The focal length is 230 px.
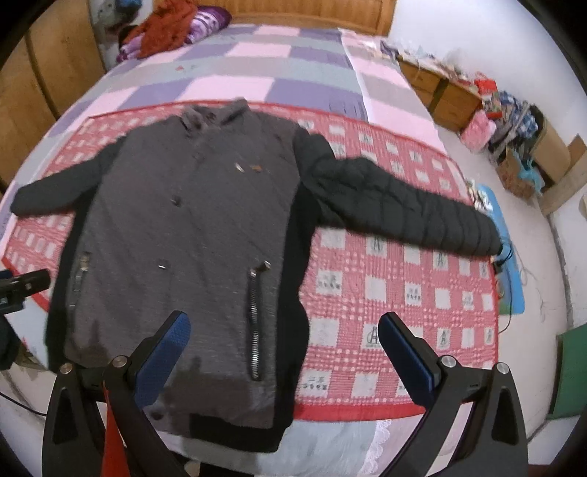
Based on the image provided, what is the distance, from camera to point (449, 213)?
1.317 ft

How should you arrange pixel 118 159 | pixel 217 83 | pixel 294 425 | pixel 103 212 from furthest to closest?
pixel 217 83
pixel 118 159
pixel 103 212
pixel 294 425

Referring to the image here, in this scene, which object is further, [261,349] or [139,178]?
[139,178]

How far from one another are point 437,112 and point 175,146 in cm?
212.6

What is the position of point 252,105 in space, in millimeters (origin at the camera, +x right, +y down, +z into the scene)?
(-102, -415, 557)

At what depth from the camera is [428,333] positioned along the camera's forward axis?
0.33 m

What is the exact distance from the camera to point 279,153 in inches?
16.47

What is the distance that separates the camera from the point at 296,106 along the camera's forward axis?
57.1 cm

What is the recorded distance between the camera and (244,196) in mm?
366

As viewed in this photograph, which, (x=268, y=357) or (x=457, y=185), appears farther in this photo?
(x=457, y=185)

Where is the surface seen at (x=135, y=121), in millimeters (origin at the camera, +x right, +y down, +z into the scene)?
(-504, -419, 531)

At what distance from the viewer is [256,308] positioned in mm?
293

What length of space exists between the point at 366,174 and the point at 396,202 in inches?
3.22

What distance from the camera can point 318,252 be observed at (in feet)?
1.22

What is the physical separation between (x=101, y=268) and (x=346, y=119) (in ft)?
2.27

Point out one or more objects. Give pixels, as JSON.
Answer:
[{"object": "wardrobe", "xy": [44, 84]}]

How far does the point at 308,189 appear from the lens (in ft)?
1.25

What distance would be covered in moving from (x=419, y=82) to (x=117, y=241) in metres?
2.10
